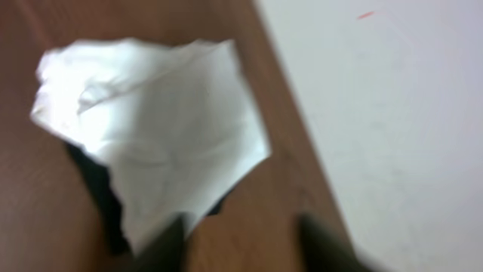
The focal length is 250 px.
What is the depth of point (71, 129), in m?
0.196
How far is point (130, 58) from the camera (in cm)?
23.7
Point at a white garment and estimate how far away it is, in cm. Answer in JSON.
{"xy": [148, 103], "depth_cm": 21.9}
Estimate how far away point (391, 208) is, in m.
0.496
